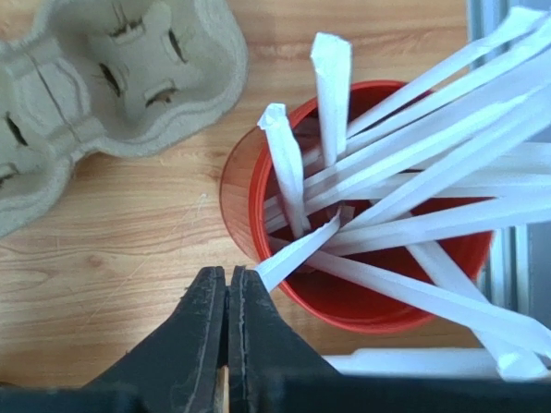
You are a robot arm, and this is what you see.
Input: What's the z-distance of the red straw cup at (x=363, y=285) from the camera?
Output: Around 28 cm.
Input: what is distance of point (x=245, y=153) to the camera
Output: Around 33 cm.
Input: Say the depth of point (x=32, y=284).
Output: Around 37 cm.
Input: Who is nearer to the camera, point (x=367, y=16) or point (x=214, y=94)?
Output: Point (x=214, y=94).
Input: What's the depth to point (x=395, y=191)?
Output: Around 27 cm.
